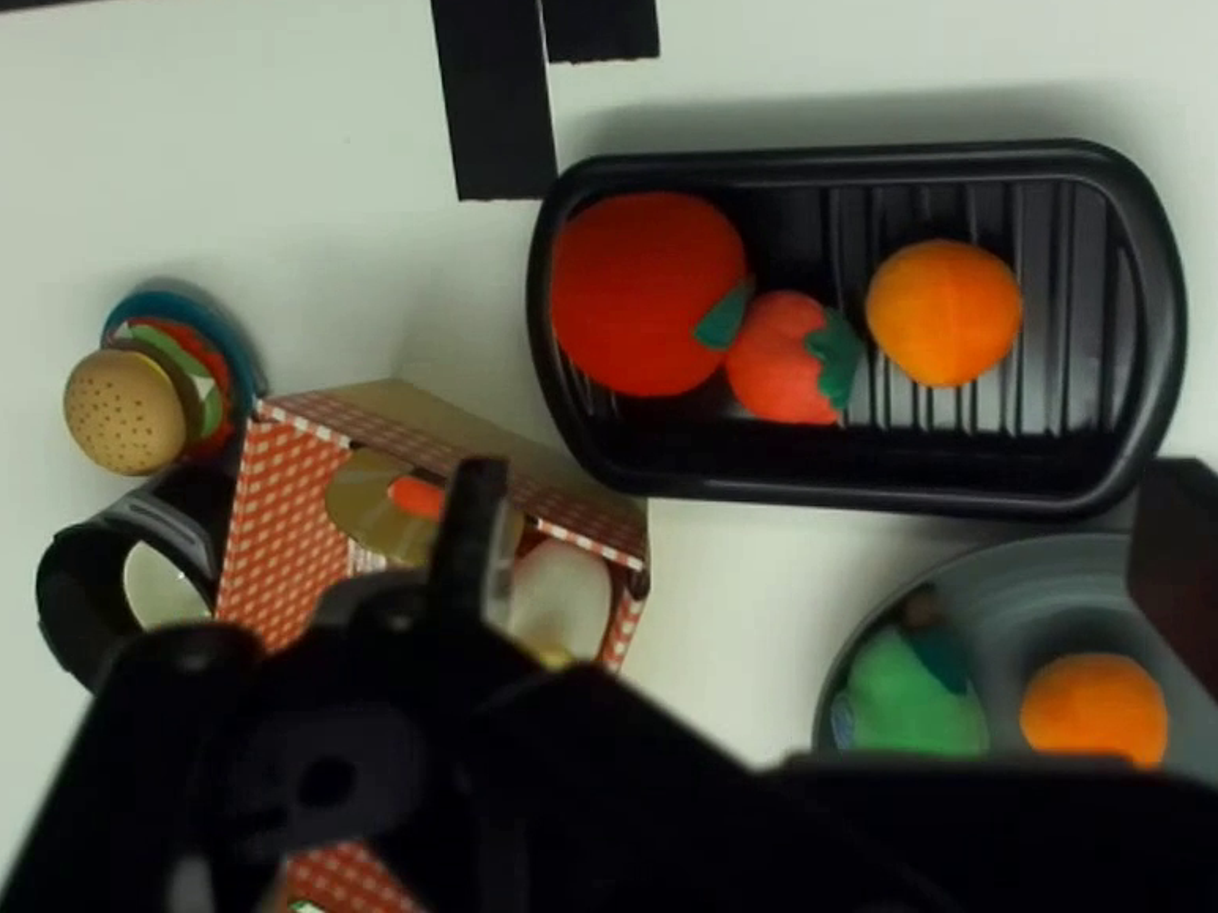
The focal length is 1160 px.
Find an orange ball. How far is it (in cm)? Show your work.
Pixel: (944, 303)
Opposite edges: (891, 255), (998, 362)
Size in the image = √((998 - 891)² + (362 - 255)²) = 151 px
True size ≈ 5.8 cm
Distance = focal length × true size / size in the image = 1160 × 5.8 / 151 = 44.6 cm
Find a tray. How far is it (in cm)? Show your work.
Pixel: (1021, 445)
Opposite edges: (529, 330), (1184, 330)
Size in the image = 1184 - 529 = 655 px
True size ≈ 26.1 cm
Distance = focal length × true size / size in the image = 1160 × 26.1 / 655 = 46.2 cm
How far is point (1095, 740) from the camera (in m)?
0.470
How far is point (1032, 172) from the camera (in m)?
0.426
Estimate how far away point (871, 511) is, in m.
0.525
